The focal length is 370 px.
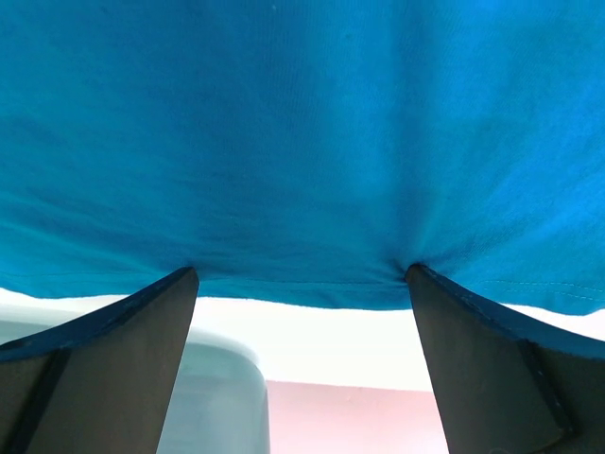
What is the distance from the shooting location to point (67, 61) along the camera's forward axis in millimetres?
88

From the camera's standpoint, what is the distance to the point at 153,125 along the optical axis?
0.336 ft

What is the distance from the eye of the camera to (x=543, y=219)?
0.407ft

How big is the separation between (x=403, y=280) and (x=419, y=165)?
6.0cm

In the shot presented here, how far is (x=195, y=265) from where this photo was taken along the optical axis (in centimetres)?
15.0

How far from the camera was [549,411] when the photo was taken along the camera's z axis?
2.55 inches

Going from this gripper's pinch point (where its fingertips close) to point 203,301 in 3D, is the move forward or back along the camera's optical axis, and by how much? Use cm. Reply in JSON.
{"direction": "forward", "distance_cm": 4.4}

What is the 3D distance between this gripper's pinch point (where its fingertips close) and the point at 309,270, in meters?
0.004

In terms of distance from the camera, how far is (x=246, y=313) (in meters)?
0.206

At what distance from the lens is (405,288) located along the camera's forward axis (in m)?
0.159

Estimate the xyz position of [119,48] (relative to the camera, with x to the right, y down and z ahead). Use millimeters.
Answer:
(-44, -42, 86)

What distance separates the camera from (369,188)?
117 millimetres

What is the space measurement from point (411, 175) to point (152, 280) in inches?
4.66

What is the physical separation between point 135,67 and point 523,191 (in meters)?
0.117

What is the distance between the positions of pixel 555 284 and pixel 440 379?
0.268 ft

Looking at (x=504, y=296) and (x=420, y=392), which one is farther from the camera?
(x=420, y=392)

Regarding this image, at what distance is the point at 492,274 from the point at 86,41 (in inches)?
6.18

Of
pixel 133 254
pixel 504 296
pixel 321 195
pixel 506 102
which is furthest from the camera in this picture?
pixel 504 296

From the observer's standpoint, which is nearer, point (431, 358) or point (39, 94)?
point (39, 94)

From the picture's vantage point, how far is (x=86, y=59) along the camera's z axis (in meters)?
0.088

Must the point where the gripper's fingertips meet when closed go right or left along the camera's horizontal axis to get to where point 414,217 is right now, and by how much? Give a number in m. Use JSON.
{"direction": "right", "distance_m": 0.039}

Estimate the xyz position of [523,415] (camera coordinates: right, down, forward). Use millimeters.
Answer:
(43, 37, 73)

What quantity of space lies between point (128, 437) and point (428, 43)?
119 millimetres

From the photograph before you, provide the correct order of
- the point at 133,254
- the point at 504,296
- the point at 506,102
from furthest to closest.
the point at 504,296, the point at 133,254, the point at 506,102

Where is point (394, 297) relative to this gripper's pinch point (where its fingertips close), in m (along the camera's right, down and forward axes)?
(0.042, 0.013, 0.017)

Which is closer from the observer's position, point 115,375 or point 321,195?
point 115,375

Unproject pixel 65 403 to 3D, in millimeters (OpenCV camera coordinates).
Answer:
(-45, 32, 68)
